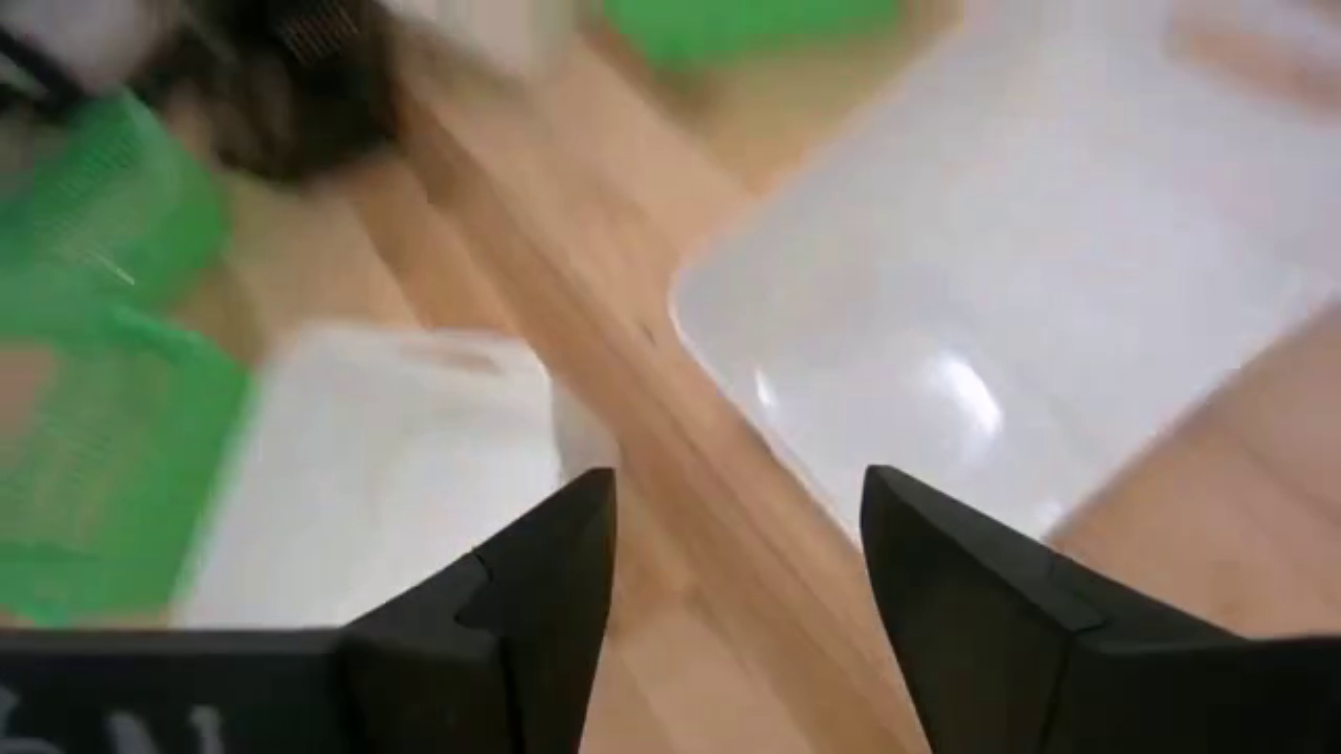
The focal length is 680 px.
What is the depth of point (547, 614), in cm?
6.8
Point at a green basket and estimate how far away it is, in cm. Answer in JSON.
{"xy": [86, 212], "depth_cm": 49.0}
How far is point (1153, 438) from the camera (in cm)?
24.1
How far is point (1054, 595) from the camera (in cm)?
6.4
